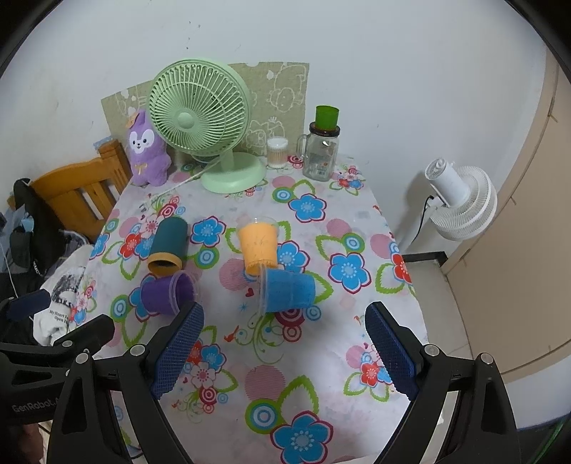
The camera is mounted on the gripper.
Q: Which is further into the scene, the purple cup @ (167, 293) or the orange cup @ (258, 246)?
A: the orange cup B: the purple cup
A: A
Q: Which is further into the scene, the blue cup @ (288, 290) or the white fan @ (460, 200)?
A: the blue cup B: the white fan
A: B
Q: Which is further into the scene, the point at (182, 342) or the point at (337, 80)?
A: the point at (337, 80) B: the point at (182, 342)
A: A
